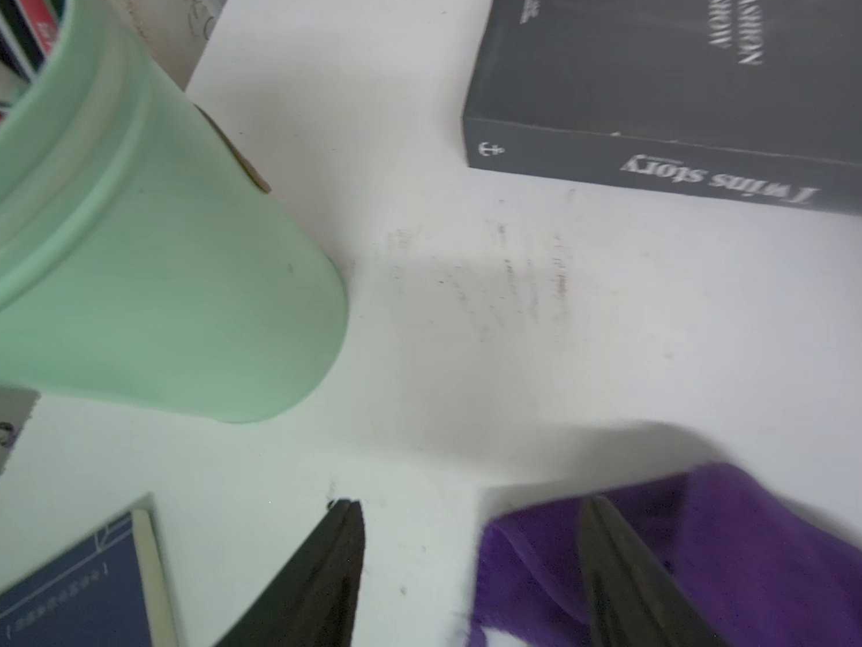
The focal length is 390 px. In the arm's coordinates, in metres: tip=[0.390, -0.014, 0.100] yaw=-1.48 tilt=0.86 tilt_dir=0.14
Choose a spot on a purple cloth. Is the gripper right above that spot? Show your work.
Purple cloth: pixel (844, 605)
Spot straight below the gripper: (487, 491)
Gap right in the picture ≈ 0.129 m
Gap up in the picture ≈ -0.033 m
Picture right, in the arm's axes = (cos(yaw), sin(yaw)) = (cos(-1.48), sin(-1.48)) = (0.091, -0.996)
Picture up, in the arm's axes = (-sin(yaw), cos(yaw)) = (0.996, 0.091)
Move = gap right · picture right + gap up · picture up = 0.129 · (0.091, -0.996) + (-0.033) · (0.996, 0.091) = (-0.021, -0.131) m
New position = tip + move = (0.390, -0.014) + (-0.021, -0.131) = (0.369, -0.145) m
Length of the move = √((-0.021)² + (-0.131)²) = 0.133 m
Lined up (within 0.02 m)? 0.133 ≥ 0.02, so no
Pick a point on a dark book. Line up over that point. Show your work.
Dark book: pixel (794, 80)
Spot straight below the gripper: (487, 491)
Gap right in the picture ≈ 0.167 m
Gap up in the picture ≈ 0.187 m
Picture right, in the arm's axes = (cos(yaw), sin(yaw)) = (cos(-1.48), sin(-1.48)) = (0.091, -0.996)
Picture up, in the arm's axes = (-sin(yaw), cos(yaw)) = (0.996, 0.091)
Move = gap right · picture right + gap up · picture up = 0.167 · (0.091, -0.996) + 0.187 · (0.996, 0.091) = (0.201, -0.149) m
New position = tip + move = (0.390, -0.014) + (0.201, -0.149) = (0.591, -0.163) m
Length of the move = √(0.201² + (-0.149)²) = 0.250 m
Lined up before moving (within 0.02 m)? 0.250 ≥ 0.02, so no
